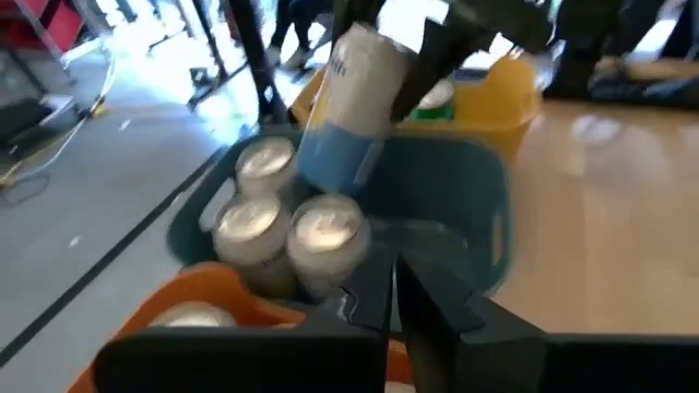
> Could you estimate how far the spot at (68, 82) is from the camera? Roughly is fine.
3.6 metres
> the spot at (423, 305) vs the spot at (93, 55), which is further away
the spot at (93, 55)
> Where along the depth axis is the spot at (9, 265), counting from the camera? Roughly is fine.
1.7 metres
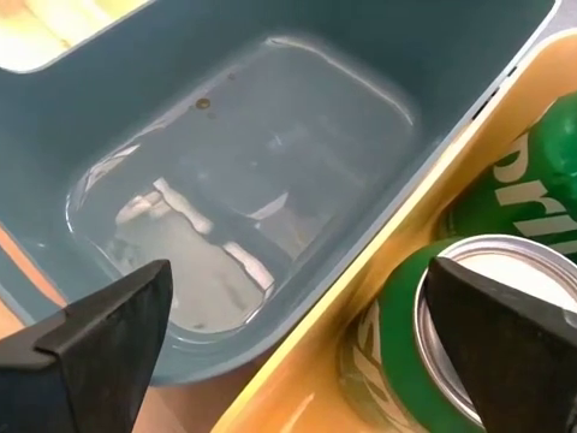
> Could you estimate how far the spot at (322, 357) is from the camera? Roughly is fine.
0.2 metres
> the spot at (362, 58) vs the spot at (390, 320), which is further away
the spot at (362, 58)
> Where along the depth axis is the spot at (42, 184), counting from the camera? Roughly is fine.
0.2 metres
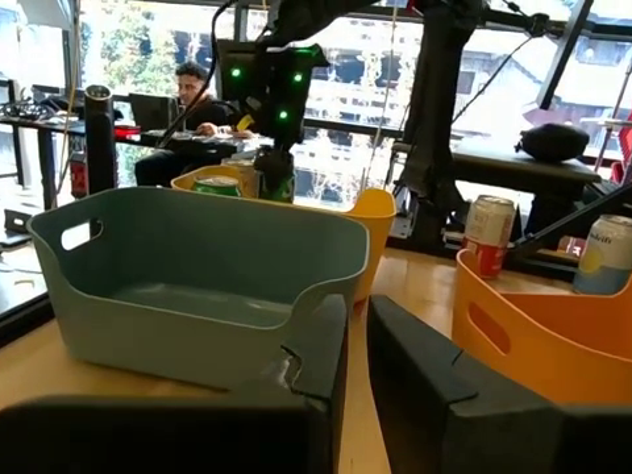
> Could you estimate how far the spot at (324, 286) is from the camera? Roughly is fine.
0.3 metres
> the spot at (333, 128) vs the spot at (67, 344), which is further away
the spot at (333, 128)
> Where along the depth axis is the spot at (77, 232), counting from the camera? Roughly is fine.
0.4 metres
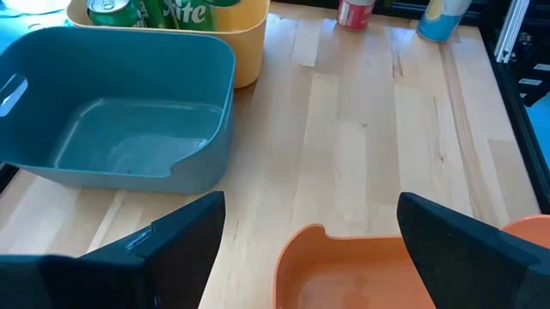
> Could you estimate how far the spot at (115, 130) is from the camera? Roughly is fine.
0.4 metres
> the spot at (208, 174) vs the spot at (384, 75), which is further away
the spot at (384, 75)
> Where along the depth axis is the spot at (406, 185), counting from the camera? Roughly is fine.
0.4 metres
